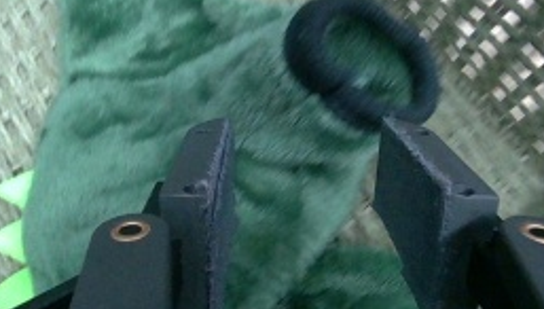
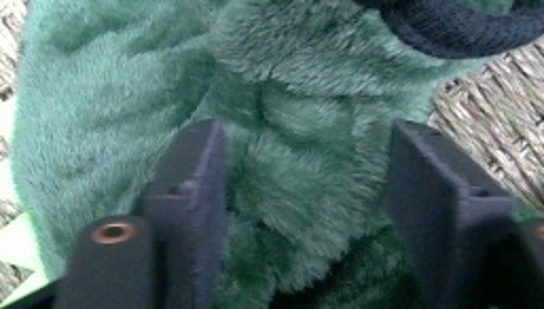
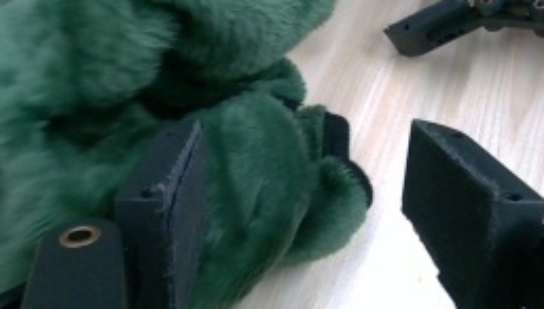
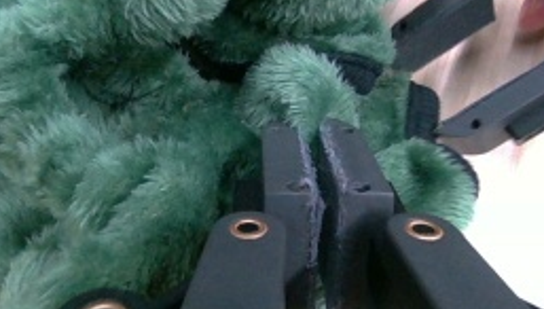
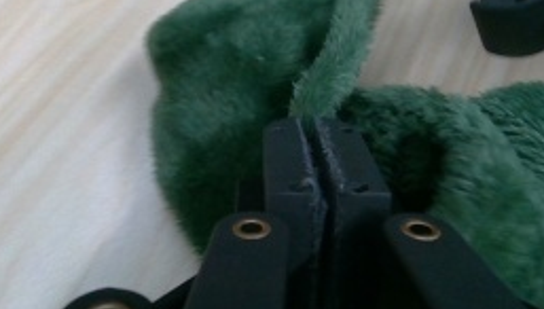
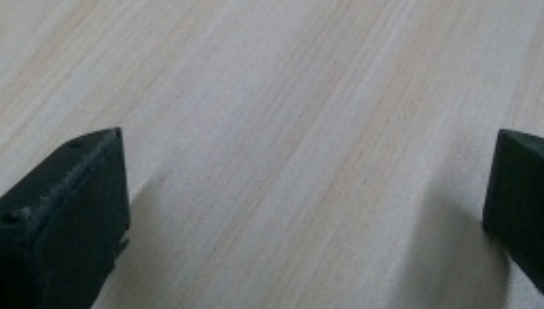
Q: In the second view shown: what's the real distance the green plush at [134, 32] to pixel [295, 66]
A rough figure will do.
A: 5 cm
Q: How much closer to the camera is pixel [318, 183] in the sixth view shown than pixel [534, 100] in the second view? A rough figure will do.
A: 5 cm
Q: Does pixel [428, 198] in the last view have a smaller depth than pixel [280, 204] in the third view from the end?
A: Nope
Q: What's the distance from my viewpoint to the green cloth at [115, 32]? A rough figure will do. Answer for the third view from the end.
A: 8 cm
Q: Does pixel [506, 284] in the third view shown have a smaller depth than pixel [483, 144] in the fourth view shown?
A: Yep
